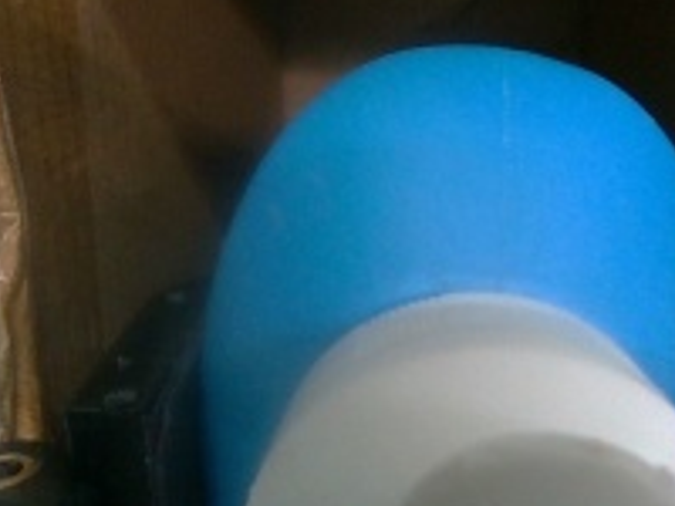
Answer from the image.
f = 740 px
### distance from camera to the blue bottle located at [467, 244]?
~7.3 centimetres

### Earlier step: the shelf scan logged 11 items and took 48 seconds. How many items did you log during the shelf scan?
I logged 11 items during the shelf scan.

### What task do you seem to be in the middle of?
I seem to be moving in close to a blue object with a white top, perhaps to pick it up, though the photo doesn't make the task certain.

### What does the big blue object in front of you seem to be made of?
Smooth plastic

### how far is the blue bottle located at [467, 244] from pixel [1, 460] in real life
~5.1 centimetres

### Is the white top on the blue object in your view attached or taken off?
The white top appears to be attached to the blue object.

